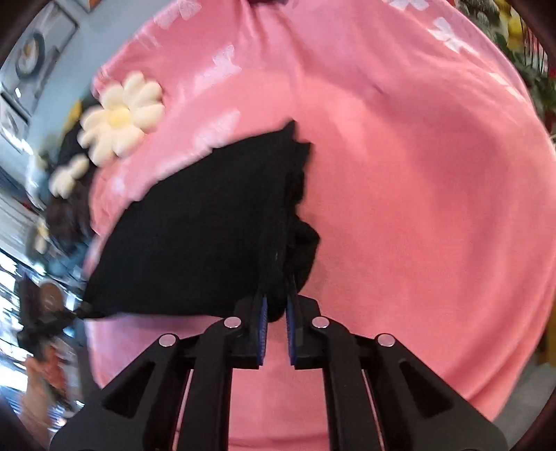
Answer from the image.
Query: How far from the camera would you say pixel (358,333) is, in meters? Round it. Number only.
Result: 0.15
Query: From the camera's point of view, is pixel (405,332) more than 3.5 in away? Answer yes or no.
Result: yes
